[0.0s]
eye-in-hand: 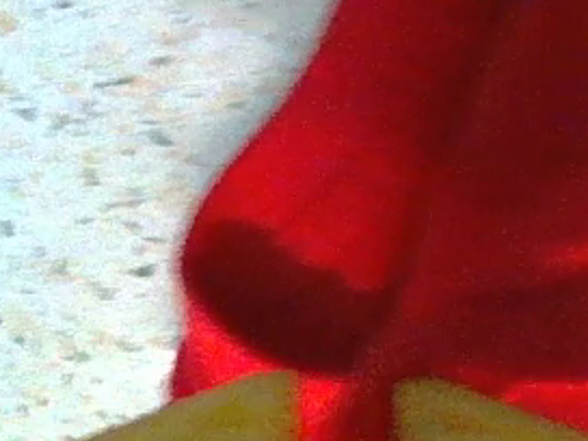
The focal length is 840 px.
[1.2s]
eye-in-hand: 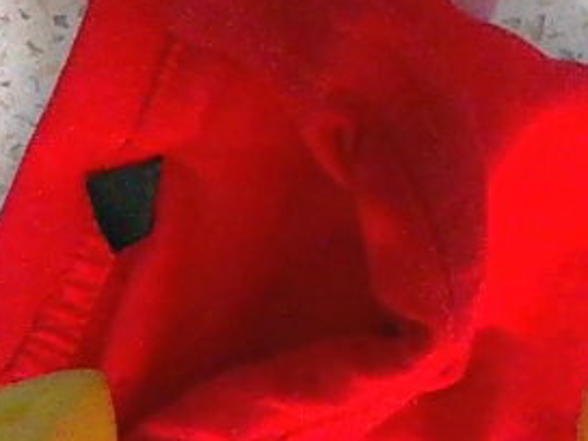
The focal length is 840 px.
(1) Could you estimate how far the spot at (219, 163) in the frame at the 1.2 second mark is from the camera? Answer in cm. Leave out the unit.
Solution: 16
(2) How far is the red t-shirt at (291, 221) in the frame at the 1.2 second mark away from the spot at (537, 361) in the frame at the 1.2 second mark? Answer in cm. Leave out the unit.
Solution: 6
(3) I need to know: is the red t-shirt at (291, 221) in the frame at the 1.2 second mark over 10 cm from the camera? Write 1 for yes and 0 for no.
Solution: 1
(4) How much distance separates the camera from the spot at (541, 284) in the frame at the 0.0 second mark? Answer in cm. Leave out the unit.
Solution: 13
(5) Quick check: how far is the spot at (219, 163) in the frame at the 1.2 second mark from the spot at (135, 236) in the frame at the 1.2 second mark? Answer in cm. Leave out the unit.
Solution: 2
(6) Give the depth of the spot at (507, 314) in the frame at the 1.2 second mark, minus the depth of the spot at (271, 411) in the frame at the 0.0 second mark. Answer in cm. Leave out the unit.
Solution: 9
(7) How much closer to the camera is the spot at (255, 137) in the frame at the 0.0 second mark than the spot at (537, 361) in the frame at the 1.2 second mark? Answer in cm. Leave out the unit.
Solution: 3
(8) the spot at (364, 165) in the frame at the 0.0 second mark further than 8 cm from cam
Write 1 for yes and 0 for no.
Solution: 1
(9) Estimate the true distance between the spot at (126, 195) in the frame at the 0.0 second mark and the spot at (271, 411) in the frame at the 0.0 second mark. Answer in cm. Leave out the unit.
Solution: 8
